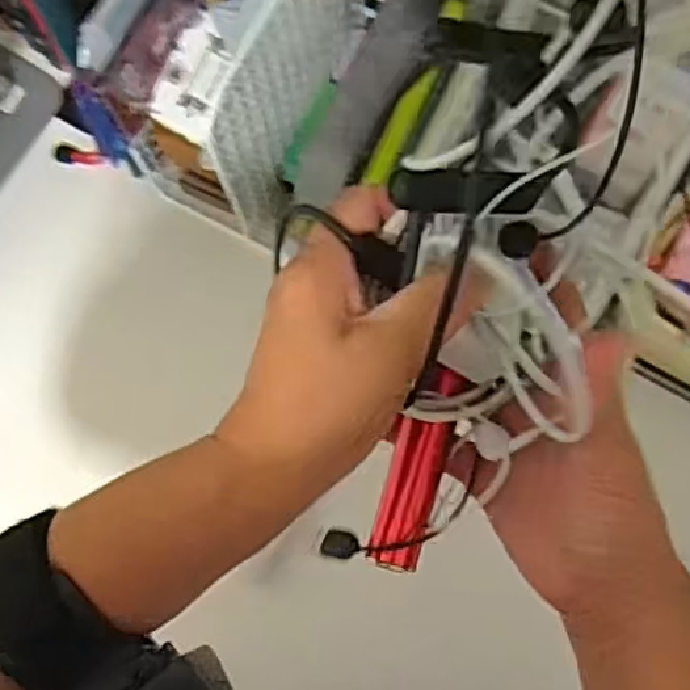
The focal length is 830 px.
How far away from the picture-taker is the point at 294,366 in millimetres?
275

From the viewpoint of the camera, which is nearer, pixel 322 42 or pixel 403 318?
pixel 403 318

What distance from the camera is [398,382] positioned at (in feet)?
0.92

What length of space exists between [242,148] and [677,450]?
1.132 ft

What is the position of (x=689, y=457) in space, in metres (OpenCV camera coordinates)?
(0.233, 0.079, 0.561)

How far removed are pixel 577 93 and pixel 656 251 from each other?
28.5 cm

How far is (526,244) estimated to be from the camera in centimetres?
32.3

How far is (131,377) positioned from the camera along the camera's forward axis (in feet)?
2.09

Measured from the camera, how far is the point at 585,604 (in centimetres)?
30.5

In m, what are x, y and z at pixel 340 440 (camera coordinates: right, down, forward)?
(-0.002, 0.033, 0.277)

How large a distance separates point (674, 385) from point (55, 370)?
1.451 ft

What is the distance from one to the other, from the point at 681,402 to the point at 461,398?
11.13 inches

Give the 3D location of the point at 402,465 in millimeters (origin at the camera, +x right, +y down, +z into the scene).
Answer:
(24, 53, 352)

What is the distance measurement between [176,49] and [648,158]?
294 millimetres

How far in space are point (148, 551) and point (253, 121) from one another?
33.4cm

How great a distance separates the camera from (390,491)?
0.35 m

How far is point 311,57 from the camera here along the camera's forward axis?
566 millimetres

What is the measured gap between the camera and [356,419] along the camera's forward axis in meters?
0.28

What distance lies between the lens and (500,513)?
34.2cm
